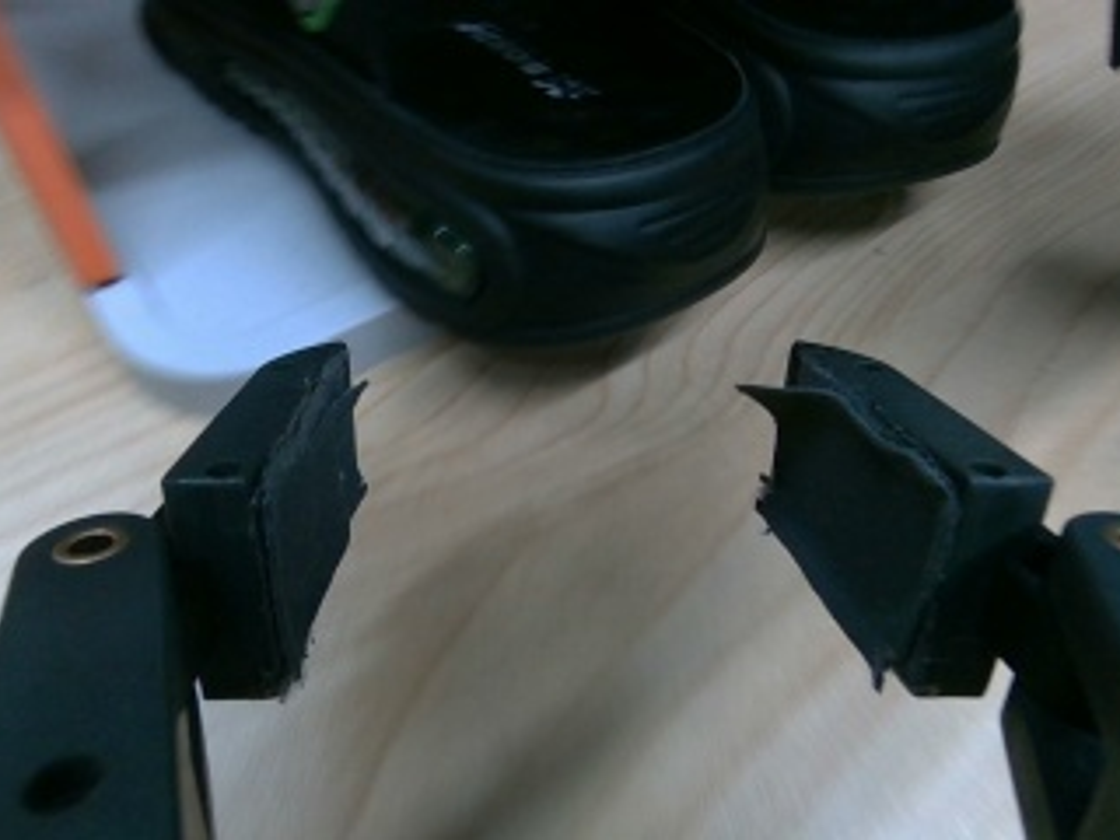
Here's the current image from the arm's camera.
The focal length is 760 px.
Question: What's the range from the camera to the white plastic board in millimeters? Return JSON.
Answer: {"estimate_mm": 142}

